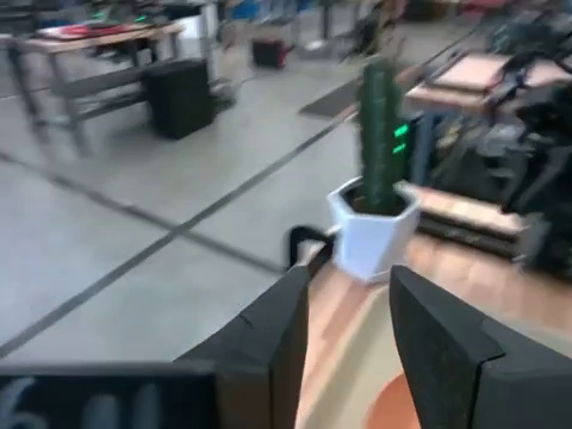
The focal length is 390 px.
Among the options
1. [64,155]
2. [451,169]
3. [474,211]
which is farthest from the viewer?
[64,155]

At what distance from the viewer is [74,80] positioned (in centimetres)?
320.8

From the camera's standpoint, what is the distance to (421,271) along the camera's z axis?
2.205 ft

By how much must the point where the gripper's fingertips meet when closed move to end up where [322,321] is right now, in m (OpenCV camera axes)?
(0.037, 0.144, 0.482)

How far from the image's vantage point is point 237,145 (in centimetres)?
342.7

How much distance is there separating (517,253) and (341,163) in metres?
2.44

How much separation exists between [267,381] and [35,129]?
4.40 metres

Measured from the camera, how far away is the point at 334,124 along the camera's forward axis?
380.1cm

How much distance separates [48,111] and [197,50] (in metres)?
1.58

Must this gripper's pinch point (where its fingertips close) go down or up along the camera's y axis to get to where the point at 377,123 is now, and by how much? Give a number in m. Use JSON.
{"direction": "up", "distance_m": 0.150}

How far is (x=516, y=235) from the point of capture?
2.349ft

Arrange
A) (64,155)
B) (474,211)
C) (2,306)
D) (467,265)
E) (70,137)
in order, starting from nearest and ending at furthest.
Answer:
(467,265) < (474,211) < (2,306) < (64,155) < (70,137)

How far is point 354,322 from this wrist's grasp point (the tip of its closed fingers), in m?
0.50

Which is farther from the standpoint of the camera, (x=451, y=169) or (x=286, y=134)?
(x=286, y=134)

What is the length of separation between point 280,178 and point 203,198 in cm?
58.6

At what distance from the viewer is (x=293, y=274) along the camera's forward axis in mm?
99

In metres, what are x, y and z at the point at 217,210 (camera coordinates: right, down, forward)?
(-0.440, -0.027, 2.564)

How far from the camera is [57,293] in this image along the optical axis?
6.462 ft

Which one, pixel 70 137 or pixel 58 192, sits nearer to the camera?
pixel 58 192

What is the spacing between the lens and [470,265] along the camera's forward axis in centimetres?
67.8

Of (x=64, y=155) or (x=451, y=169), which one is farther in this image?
(x=64, y=155)

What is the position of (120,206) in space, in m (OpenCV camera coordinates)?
(-1.091, -0.051, 2.661)

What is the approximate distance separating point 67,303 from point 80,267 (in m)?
0.27

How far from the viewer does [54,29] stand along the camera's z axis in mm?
3223

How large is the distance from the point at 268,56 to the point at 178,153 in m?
2.76

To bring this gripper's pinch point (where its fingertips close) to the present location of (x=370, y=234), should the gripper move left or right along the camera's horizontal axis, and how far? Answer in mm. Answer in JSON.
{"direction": "right", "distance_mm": 112}

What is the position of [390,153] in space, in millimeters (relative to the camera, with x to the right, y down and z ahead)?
(156, -92, 566)
